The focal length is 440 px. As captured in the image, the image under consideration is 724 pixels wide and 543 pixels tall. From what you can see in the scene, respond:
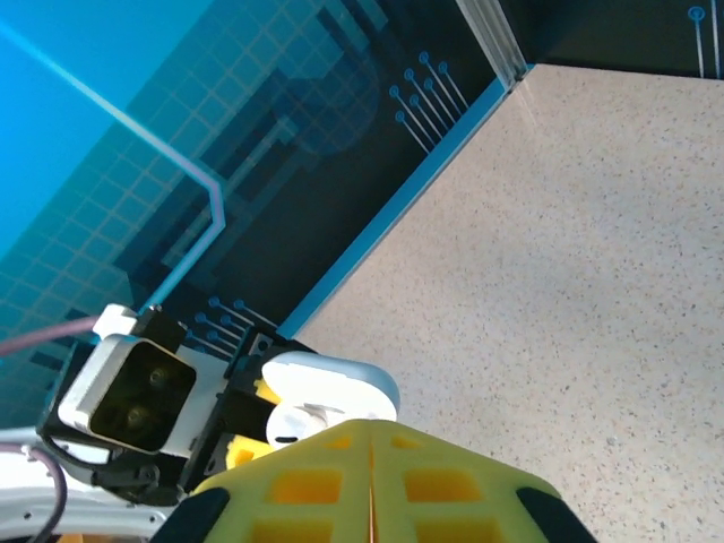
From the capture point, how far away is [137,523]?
0.43 meters

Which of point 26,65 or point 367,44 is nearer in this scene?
point 26,65

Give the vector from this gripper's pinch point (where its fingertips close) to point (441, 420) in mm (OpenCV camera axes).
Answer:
(92, 137, 433)

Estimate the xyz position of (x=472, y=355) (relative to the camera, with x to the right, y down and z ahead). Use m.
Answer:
(0.134, 0.098, 0.546)

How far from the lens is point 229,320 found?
0.78 m

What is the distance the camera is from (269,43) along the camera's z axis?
0.62 m

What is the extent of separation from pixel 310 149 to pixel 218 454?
585 mm

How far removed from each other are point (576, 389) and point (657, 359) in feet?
0.26

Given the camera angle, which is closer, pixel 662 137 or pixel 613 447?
pixel 613 447

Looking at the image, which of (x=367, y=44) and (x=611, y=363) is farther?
(x=367, y=44)

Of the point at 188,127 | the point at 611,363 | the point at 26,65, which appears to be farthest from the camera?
the point at 188,127

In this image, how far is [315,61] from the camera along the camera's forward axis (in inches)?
25.86

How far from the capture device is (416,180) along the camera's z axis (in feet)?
2.63

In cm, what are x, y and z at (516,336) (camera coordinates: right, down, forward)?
(18.0, 7.1, 52.2)

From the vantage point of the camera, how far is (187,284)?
2.359ft

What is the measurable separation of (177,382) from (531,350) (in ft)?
1.34

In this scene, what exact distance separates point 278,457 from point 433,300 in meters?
0.57

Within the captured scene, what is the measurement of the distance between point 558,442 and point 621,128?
0.41 metres

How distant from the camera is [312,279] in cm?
82.6

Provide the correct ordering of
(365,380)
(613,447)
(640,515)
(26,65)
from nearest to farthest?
(365,380)
(640,515)
(613,447)
(26,65)

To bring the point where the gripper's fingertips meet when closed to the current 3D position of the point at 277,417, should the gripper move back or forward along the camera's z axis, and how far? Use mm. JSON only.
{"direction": "forward", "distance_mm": 86}

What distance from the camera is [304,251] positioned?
793 millimetres

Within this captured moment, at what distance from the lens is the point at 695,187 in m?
0.48

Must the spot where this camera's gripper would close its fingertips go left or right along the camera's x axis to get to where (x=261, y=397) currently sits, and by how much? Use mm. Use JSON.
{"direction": "left", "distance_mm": 50}

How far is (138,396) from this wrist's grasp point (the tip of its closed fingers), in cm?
14.1

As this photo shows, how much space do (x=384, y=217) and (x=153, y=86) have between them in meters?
0.41

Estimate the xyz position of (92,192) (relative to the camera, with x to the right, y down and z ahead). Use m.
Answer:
(-0.370, -0.114, 0.599)
